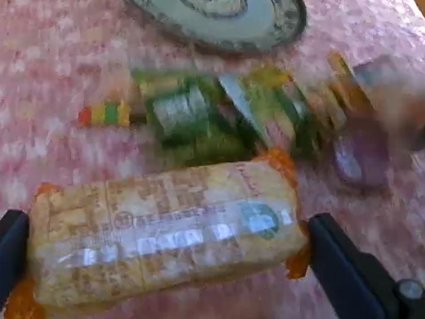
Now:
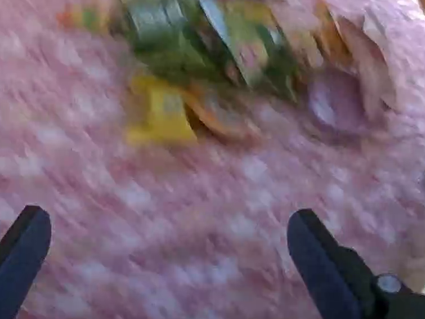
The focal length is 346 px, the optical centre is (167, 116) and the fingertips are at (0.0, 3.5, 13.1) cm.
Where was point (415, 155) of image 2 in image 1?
out of view
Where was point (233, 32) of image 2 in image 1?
[256, 109]
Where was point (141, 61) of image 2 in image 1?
[169, 153]
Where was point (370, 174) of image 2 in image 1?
[399, 222]
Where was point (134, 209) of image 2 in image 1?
[185, 306]
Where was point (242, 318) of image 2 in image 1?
out of view
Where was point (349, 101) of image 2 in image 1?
[374, 151]
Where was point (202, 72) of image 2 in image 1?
[231, 155]
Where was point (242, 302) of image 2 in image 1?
out of view
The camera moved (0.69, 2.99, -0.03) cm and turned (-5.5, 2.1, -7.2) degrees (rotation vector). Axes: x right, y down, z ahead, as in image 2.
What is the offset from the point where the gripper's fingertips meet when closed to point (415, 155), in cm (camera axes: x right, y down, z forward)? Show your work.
In image 1: out of view, so can't triangulate
Depth by eye ≈ 20.7 cm
Right of the camera ≈ 18.4 cm
Down from the camera ≈ 2.9 cm
Offset = (right, down, depth) − fingertips = (18.4, 2.9, 20.7) − (0.0, 3.5, 13.1) = (18.4, -0.6, 7.6) cm
Is that point where the fingertips would close? no
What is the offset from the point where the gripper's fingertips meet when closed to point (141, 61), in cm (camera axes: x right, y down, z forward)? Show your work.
In image 1: (169, 153)
Lens distortion: small
Without the rotation = (169, 153) rotated by (5.5, -2.1, 7.2) degrees = (154, 119)
Disparity in y = 119 − 61 = 58 px
Pixels from centre = 119 − 116 = 3 px
Depth = (focal length × move down − pixels from centre × move ahead) ÷ disparity = (346 × 2.99 − 3 × (-0.03)) ÷ 58 = (1034.54 − (-0.09)) ÷ 58 = 1034.63 ÷ 58 = 17.8 cm
Right of the camera = (x − centre x) × depth ÷ focal length = (141 − 167) × 17.8 ÷ 346 = -1.3 cm
Down from the camera = (y − centre y) × depth ÷ focal length = (61 − 116) × 17.8 ÷ 346 = -2.8 cm
Offset = (right, down, depth) − fingertips = (-1.3, -2.8, 17.8) − (0.0, 3.5, 13.1) = (-1.3, -6.3, 4.7) cm
Is that point where the fingertips would close? no
